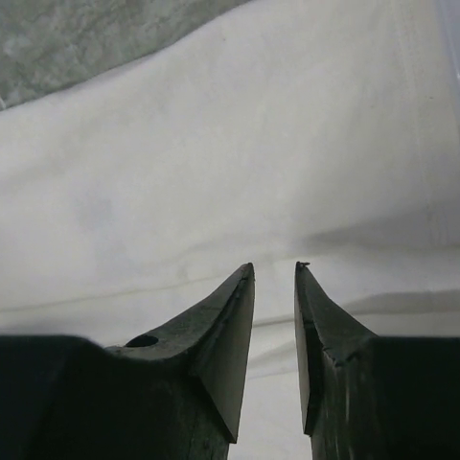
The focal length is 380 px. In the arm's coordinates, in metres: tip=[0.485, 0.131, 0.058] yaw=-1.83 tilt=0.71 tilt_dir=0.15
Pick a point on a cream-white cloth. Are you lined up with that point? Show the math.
Cream-white cloth: pixel (290, 134)
Going straight down, the gripper lands at: (301, 248)
Offset right in the image ~ -0.006 m
Offset up in the image ~ 0.054 m
Image right, in the arm's axes = (cos(yaw), sin(yaw)) = (cos(-1.83), sin(-1.83)) = (-0.256, -0.967)
Image up, in the arm's axes = (-sin(yaw), cos(yaw)) = (0.967, -0.256)
Move = offset right * image right + offset up * image up = -0.006 * (-0.256, -0.967) + 0.054 * (0.967, -0.256) = (0.054, -0.008) m
Target = tip + move = (0.485, 0.131) + (0.054, -0.008) = (0.539, 0.123) m
Length of the move = sqrt(0.054**2 + (-0.008)**2) = 0.055 m
Lined up (within 0.02 m)? 0.055 >= 0.02, so no
